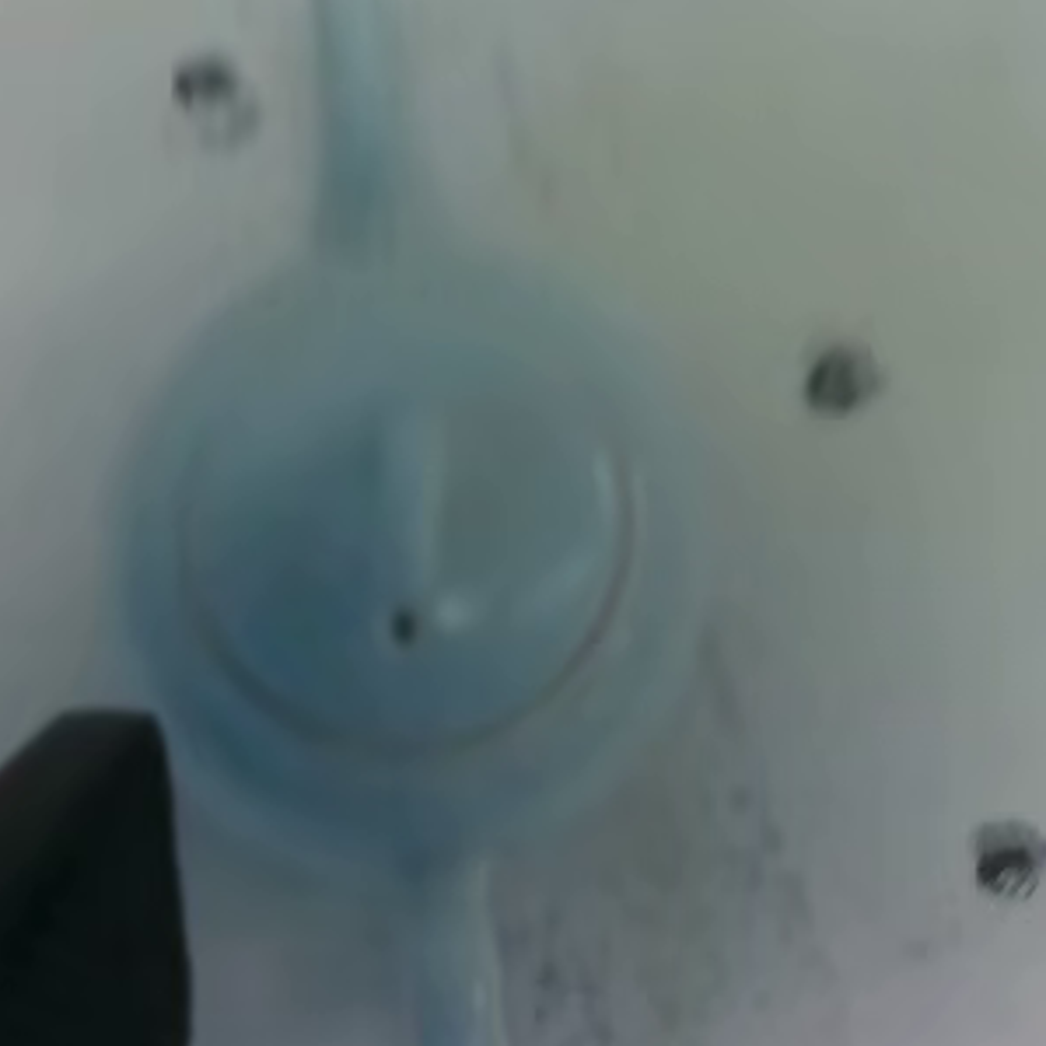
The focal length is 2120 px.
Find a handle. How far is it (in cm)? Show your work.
Location: (449, 935)
Edges: (415, 983), (499, 974)
Span in the image = sqrt((499 - 415)**2 + (983 - 974)**2) = 84 px
True span ~ 1.1 cm
Depth = focal length * true span / span in the image = 2120 * 1.1 / 84 = 27.8 cm
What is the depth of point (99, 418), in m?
0.29
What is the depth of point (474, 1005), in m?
0.28
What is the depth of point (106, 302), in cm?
29.7
